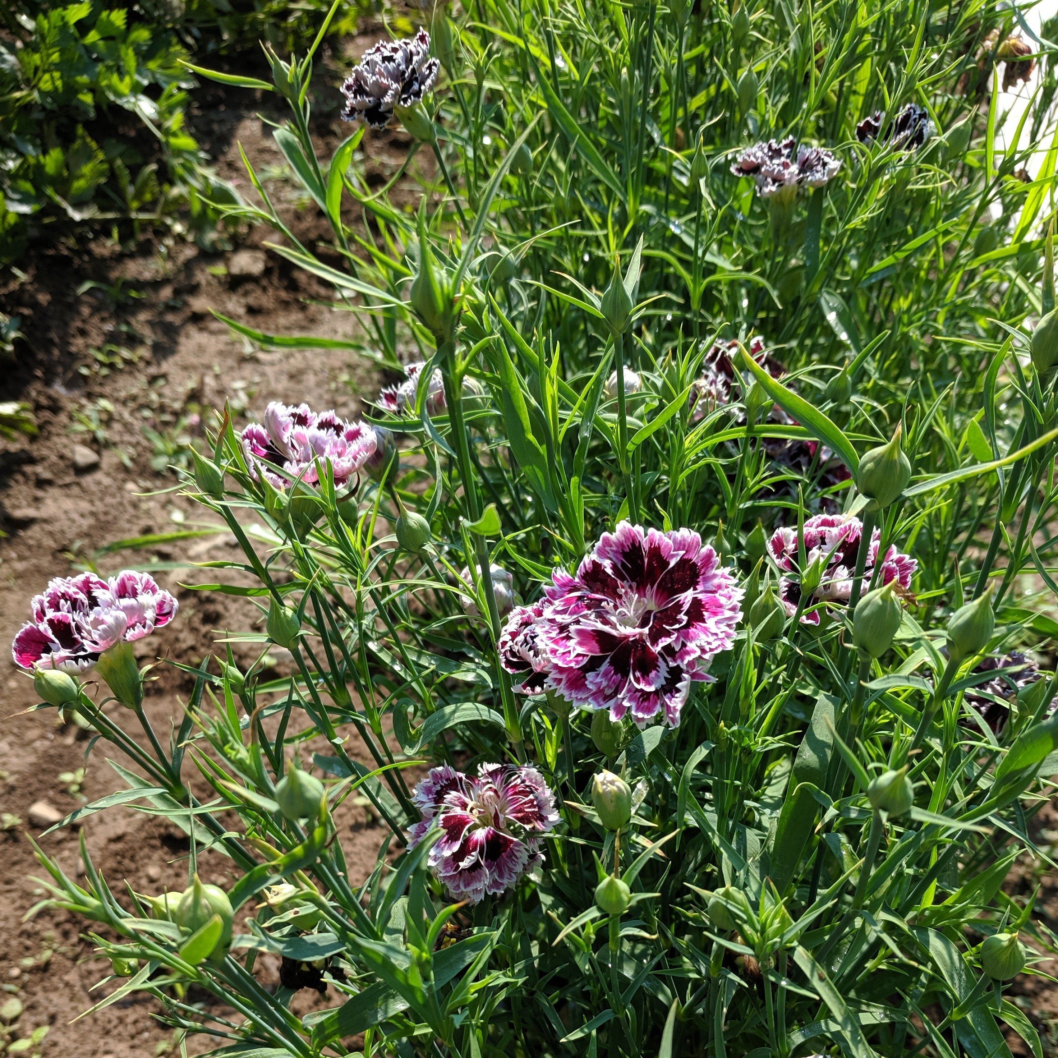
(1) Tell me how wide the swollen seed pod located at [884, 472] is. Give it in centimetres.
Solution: 1.6 centimetres
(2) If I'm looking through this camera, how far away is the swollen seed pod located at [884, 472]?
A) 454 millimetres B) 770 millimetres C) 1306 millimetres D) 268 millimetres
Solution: A)
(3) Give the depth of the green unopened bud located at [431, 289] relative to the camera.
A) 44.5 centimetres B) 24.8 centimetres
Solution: A)
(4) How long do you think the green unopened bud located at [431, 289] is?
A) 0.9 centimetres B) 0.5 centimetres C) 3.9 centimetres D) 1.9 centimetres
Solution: C)
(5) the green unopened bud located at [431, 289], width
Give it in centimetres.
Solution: 1.2 centimetres
